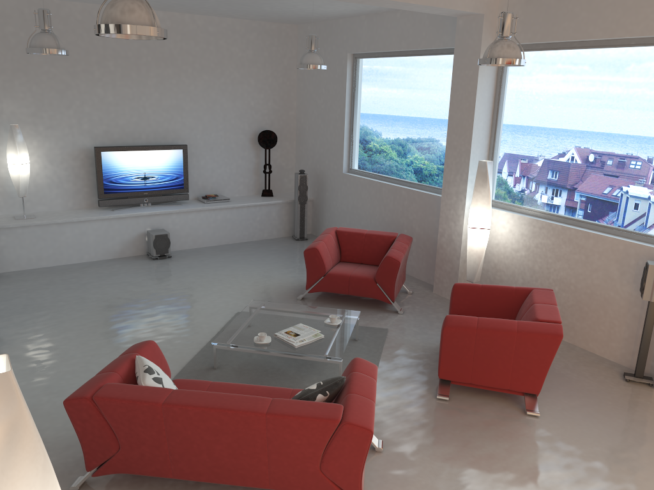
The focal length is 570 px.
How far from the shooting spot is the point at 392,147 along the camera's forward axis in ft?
26.6

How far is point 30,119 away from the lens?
7.73m

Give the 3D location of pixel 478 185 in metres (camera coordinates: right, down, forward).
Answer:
(1.63, -0.65, 6.12)

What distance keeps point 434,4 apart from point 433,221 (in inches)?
107

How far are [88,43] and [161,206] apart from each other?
2487 mm

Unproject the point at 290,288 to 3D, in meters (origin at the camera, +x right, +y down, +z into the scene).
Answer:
(-0.47, 0.56, 7.22)

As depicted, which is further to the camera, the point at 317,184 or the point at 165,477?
the point at 317,184

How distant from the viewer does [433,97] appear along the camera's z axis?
7.29 metres

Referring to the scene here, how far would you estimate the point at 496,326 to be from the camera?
14.9ft

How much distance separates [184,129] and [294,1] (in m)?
2.92

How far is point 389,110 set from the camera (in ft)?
26.4

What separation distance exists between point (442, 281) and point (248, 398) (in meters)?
4.29

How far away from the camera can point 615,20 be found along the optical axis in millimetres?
5105

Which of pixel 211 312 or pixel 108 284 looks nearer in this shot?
pixel 211 312

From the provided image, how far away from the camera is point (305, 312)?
570 cm

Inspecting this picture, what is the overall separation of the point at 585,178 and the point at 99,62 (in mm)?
6563

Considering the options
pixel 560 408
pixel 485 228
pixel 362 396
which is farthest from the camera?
pixel 485 228

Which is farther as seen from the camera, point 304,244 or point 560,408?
point 304,244

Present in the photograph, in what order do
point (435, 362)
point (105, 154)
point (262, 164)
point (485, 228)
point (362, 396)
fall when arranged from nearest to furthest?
1. point (362, 396)
2. point (435, 362)
3. point (485, 228)
4. point (105, 154)
5. point (262, 164)

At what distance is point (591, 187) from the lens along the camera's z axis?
563cm

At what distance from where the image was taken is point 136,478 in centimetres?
366

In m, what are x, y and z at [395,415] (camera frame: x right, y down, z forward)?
(0.54, 1.34, 4.47)

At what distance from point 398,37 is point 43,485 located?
23.4 feet
